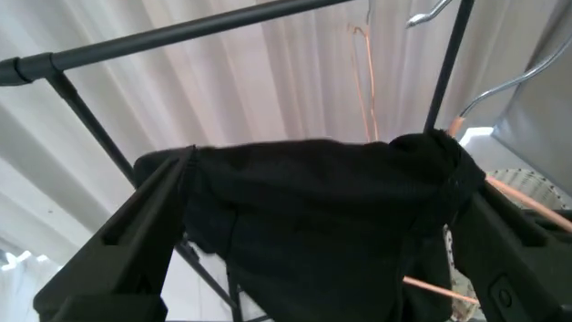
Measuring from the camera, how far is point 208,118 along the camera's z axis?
48.04 inches

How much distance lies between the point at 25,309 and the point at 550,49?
258.4cm

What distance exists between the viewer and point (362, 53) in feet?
3.978

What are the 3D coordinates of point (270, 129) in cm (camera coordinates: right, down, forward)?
(-6.9, -14.2, 135.8)

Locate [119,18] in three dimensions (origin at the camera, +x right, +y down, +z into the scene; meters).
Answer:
(-0.495, -0.424, 0.876)

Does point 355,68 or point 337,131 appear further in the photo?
point 337,131

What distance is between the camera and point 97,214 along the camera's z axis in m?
1.397

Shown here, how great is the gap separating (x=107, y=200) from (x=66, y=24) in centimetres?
80.2

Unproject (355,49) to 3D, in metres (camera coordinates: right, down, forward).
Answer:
(0.278, -0.445, 1.186)

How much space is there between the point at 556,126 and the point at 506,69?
0.344 m

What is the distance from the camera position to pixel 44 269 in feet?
4.636

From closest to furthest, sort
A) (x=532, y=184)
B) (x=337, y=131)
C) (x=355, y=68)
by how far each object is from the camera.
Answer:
(x=532, y=184) < (x=355, y=68) < (x=337, y=131)

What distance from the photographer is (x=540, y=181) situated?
930mm

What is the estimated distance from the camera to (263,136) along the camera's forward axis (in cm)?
137.7

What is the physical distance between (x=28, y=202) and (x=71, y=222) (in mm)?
194

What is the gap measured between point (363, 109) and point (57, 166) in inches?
52.90

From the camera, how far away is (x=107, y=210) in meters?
1.402

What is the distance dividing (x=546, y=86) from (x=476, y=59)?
0.333 meters

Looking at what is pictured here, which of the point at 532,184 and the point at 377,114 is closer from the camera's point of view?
the point at 532,184

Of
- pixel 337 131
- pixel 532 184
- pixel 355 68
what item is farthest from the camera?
pixel 337 131

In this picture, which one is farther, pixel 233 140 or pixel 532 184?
pixel 233 140

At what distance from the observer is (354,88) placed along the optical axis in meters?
1.325

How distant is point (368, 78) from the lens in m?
1.315
